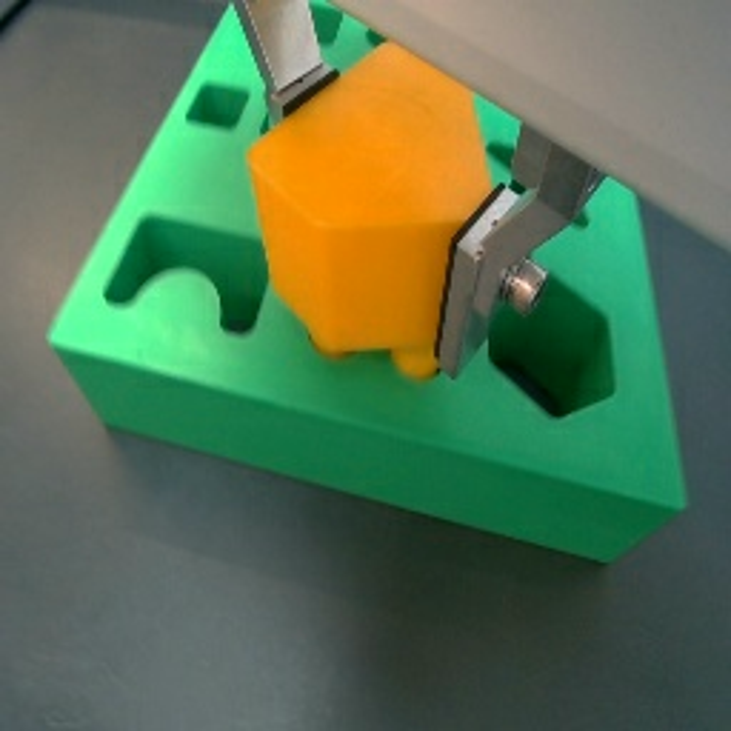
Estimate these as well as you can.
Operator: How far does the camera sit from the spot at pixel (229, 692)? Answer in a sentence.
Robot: Looking through the camera, the spot at pixel (229, 692) is about 0.160 meters away.
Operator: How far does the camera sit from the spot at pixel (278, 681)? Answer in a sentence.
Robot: Looking through the camera, the spot at pixel (278, 681) is about 0.163 meters away.
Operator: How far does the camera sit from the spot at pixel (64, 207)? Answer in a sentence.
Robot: Looking through the camera, the spot at pixel (64, 207) is about 0.258 meters away.
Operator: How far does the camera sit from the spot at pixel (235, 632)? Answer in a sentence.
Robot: Looking through the camera, the spot at pixel (235, 632) is about 0.169 meters away.
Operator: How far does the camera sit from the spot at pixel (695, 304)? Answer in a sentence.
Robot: Looking through the camera, the spot at pixel (695, 304) is about 0.250 meters away.
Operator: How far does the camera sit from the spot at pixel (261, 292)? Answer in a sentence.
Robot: Looking through the camera, the spot at pixel (261, 292) is about 0.209 meters away.
